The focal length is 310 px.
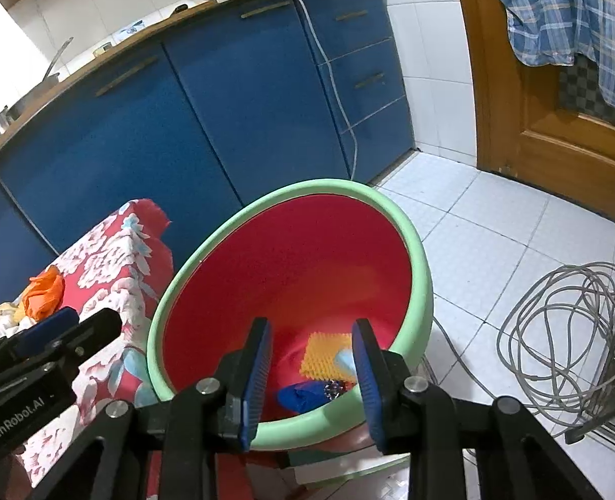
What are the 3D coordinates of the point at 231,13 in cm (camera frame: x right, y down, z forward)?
(-18.5, -56.5, 57.0)

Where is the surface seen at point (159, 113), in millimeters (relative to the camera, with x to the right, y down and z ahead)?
(-331, -303, 590)

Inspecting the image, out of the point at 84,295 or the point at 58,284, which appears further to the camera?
the point at 58,284

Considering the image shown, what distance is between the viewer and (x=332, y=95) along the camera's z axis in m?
0.859

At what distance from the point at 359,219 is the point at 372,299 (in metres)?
0.136

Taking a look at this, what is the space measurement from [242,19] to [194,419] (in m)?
0.814

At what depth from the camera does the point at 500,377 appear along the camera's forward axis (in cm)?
55.5

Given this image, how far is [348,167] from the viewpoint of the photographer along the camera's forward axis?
102.2 centimetres

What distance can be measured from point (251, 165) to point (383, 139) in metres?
0.545

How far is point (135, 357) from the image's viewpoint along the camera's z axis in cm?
21.5

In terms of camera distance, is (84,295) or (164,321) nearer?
(164,321)

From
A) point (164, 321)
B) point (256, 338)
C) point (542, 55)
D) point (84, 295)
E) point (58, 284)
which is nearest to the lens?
point (256, 338)

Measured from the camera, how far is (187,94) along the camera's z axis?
611mm

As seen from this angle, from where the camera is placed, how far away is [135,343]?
22.8 cm

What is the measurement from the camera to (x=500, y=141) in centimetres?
86.6

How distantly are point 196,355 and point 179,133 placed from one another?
0.546m

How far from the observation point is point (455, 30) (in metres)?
0.725

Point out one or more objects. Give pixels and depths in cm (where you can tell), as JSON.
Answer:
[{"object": "varnished wooden door", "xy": [563, 134], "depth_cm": 65.7}, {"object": "white cord", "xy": [338, 98]}, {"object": "coiled grey cable", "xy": [563, 317]}]
